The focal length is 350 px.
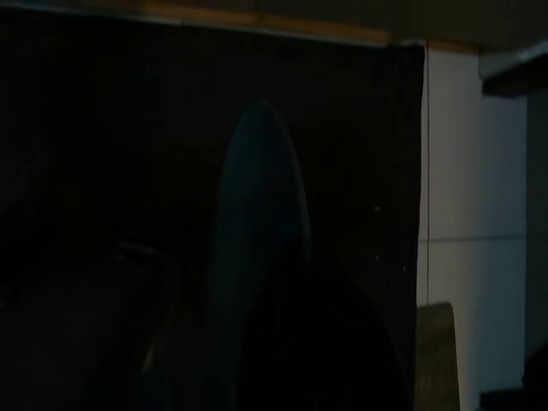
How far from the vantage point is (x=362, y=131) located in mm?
685

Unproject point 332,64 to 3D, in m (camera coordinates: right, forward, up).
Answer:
(0.114, 0.671, 0.264)

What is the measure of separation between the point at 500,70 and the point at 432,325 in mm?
563

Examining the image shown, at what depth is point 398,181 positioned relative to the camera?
2.342 ft

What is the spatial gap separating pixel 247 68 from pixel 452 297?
25.74 inches

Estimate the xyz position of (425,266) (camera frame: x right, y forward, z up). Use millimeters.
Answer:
(328, 744, -142)

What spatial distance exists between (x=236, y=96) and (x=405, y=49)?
1.189 feet

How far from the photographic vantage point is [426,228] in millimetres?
737

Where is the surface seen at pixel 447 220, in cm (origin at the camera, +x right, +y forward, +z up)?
(37.7, 75.0, -4.3)

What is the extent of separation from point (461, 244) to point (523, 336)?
0.293m

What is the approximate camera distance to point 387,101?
699 mm

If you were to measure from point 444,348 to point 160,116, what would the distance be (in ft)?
2.524

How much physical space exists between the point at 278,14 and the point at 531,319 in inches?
34.59

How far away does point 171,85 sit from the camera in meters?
0.612

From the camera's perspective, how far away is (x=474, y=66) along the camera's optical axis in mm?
753

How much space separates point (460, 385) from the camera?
78.0cm

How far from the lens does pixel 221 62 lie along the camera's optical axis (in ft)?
2.057

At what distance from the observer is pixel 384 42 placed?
0.686 metres
